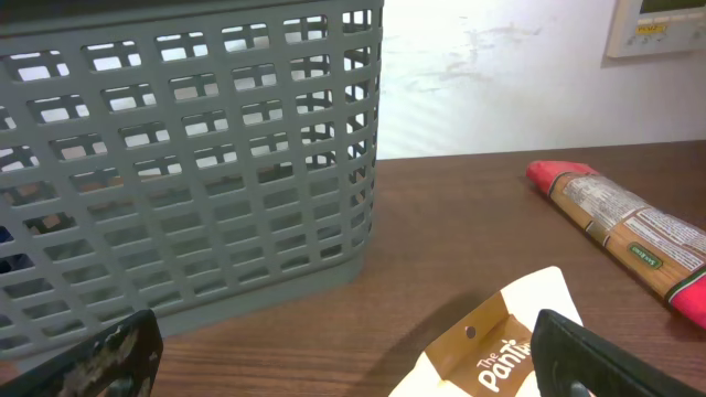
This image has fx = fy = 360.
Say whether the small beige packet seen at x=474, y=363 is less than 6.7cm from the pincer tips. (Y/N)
N
